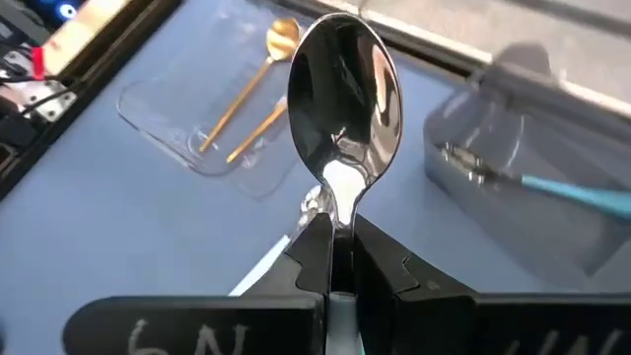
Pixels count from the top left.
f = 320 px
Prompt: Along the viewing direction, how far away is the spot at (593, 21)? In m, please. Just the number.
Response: 1.262

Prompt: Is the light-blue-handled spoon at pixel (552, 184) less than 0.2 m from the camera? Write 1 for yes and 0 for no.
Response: 0

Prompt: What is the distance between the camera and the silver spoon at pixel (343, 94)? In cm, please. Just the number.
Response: 10.1

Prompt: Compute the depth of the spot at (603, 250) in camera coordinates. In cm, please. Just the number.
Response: 28.0

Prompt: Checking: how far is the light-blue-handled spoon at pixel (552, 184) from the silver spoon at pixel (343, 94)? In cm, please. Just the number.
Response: 30.0

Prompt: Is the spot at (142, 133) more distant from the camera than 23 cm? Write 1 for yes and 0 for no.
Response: 1

